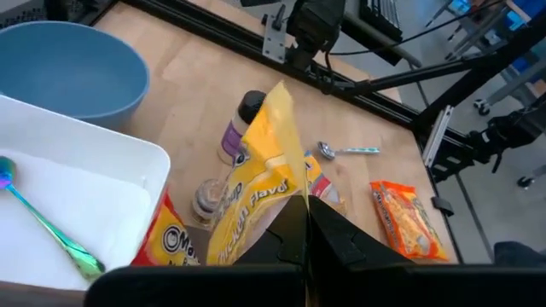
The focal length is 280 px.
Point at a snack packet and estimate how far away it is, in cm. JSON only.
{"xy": [414, 240], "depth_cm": 42.9}
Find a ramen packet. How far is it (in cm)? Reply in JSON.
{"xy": [266, 178], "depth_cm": 12.6}
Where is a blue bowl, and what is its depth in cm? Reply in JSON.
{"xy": [72, 72], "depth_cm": 34.5}
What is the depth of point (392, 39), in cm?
83.2
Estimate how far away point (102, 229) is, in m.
0.28
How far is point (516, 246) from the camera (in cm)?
115.1
